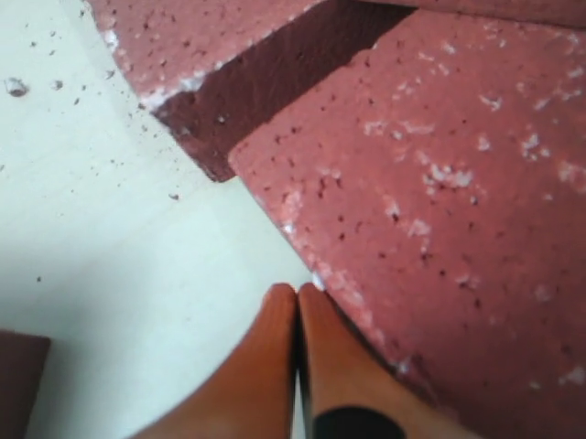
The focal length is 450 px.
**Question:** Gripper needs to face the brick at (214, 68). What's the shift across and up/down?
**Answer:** Left by 0.8 in and up by 2.5 in

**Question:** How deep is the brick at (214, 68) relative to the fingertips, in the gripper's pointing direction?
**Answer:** 0.8 in

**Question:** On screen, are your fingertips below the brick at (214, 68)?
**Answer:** Yes

